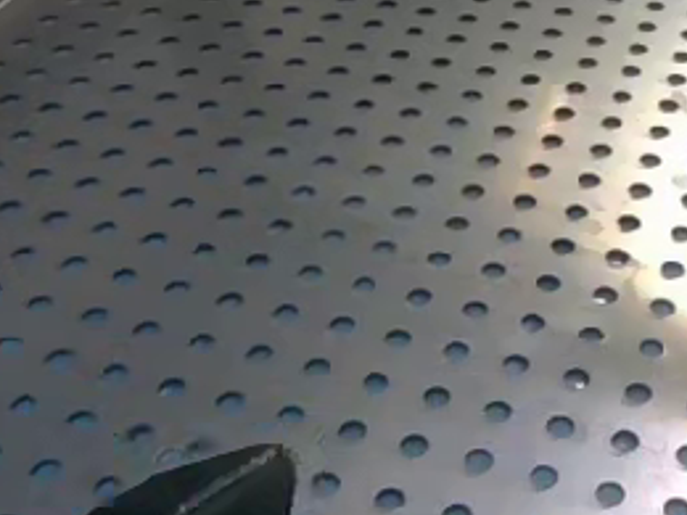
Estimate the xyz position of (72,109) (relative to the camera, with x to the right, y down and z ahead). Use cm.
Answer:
(-8.0, -4.4, 34.4)

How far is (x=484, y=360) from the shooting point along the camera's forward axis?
24.9cm

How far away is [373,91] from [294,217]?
63 mm

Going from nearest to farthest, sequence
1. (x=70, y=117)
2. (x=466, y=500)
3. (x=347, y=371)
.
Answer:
(x=466, y=500)
(x=347, y=371)
(x=70, y=117)

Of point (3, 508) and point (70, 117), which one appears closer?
point (3, 508)

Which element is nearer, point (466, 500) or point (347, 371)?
point (466, 500)

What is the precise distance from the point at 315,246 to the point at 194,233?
0.111ft

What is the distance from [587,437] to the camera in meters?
0.229

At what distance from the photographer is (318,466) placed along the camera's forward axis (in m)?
0.231

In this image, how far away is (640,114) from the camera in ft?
1.046

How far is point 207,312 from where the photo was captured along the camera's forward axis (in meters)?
0.272

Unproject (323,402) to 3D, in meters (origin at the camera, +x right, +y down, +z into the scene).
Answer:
(-0.004, 0.034, 0.245)

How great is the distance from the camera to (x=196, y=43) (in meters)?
0.366

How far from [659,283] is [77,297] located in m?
0.148

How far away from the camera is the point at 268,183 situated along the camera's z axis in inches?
12.09

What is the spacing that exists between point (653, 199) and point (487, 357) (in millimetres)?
77

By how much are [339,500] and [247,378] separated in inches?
1.71

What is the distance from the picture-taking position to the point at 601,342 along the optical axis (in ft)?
0.820

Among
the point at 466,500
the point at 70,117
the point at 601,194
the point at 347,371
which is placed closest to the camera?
the point at 466,500

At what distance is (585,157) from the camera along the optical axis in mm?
305

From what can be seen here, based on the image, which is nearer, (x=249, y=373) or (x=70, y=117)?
(x=249, y=373)

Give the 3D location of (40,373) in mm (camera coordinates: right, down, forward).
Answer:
(-71, 28, 262)

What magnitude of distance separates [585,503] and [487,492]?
0.021 m
